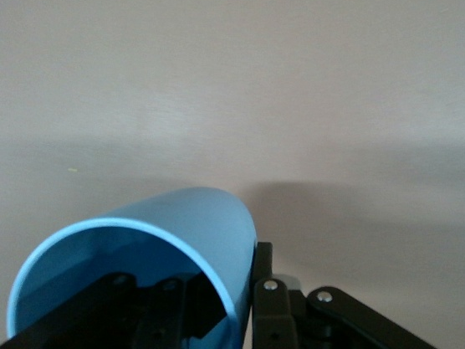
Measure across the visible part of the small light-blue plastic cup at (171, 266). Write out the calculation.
True span ≈ 7.8 cm
Edge pixels: (29, 257), (249, 271)
Span in the image = √((249 − 29)² + (271 − 257)²) = 220 px
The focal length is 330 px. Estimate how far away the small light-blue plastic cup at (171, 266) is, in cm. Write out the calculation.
Distance from the camera = focal length × true span ÷ span in the image = 330 × 7.8 ÷ 220 = 11.7 cm
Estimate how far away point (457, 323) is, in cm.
24.8
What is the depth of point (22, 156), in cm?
27.9
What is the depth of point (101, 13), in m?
0.268
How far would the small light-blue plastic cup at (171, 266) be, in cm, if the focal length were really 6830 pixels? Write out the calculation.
Distance from the camera = focal length × true span ÷ span in the image = 6830 × 7.8 ÷ 220 = 242.2 cm
